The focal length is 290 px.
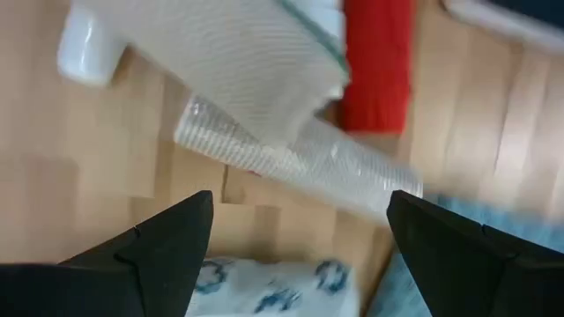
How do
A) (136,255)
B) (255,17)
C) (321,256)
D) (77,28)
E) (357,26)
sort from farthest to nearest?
(321,256), (357,26), (77,28), (255,17), (136,255)

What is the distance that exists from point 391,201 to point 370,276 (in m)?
0.16

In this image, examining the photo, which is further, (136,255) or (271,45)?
(271,45)

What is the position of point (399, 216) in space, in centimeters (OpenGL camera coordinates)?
(4.1, -2.0, -9.9)

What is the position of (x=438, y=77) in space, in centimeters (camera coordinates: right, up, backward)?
(12.4, 6.4, -22.4)

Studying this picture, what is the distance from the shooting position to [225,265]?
0.624 feet

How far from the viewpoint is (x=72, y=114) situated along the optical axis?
0.17 metres

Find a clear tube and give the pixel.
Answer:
(300, 167)

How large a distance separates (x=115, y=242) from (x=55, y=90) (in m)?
0.15

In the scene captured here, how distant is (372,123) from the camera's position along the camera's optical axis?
0.636ft

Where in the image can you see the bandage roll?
[238,62]

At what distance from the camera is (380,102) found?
0.19m

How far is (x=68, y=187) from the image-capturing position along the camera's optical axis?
17.4 cm

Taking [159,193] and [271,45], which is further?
[159,193]

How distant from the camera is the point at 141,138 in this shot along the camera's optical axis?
0.591ft

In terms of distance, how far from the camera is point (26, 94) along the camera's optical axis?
162 millimetres

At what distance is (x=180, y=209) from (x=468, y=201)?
0.26m

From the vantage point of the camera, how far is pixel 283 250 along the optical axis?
215mm

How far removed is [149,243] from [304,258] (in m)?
0.17
